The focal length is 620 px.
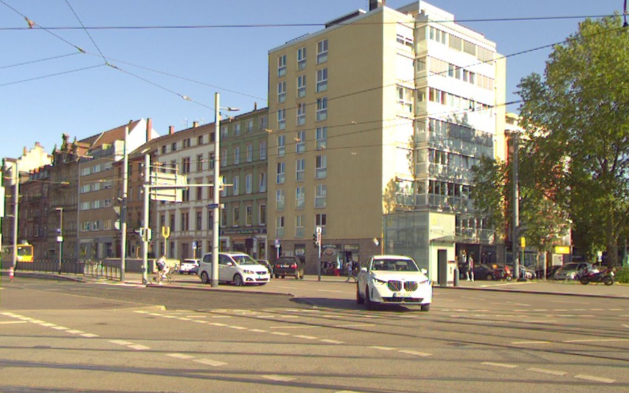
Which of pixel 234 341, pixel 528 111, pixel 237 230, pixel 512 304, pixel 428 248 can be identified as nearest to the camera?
pixel 234 341

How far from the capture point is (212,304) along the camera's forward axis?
58.2ft

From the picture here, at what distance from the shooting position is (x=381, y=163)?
180ft

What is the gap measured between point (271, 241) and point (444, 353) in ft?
143

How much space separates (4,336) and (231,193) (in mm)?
59983

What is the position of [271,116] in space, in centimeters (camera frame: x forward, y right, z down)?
(6549, -456, -811)

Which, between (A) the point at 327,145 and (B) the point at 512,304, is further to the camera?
(A) the point at 327,145

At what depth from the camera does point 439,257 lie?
126 feet

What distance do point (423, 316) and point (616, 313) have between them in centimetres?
597

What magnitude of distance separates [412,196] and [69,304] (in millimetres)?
44358

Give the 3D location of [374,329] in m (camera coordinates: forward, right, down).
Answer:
(12.84, 1.23, 2.65)

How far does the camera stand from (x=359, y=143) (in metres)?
56.4

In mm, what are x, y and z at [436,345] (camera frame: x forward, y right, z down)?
(10470, 2031, 2415)

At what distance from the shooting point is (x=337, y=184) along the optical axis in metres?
57.7

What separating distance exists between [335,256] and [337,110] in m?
13.1

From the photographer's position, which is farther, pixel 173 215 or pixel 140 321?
pixel 173 215

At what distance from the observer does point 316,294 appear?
23.5m

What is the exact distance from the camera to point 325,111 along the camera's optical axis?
5968 centimetres

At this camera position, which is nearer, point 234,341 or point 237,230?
point 234,341

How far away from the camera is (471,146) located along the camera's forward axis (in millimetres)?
62504

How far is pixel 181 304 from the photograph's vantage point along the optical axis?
1790cm

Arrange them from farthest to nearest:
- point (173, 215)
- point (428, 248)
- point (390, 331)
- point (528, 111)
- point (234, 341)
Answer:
point (173, 215) → point (528, 111) → point (428, 248) → point (390, 331) → point (234, 341)

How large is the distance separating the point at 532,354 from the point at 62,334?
7.98 metres
